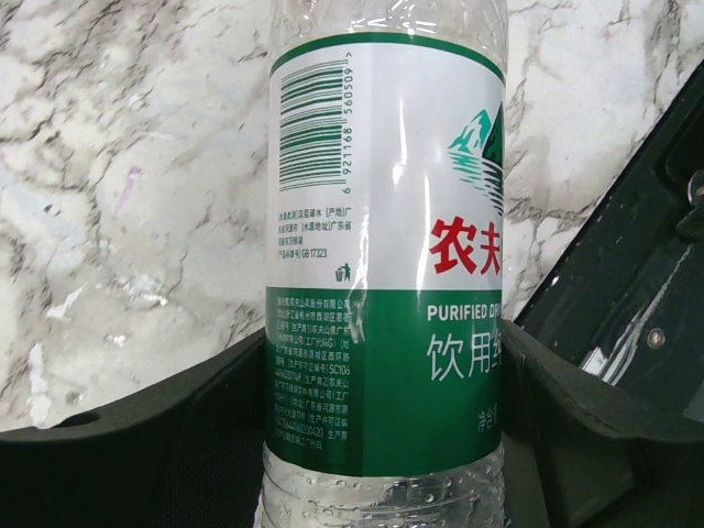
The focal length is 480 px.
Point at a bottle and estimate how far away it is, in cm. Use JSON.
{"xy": [384, 450], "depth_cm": 9.7}
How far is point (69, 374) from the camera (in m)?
0.21
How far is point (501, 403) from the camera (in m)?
0.12
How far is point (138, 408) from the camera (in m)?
0.08
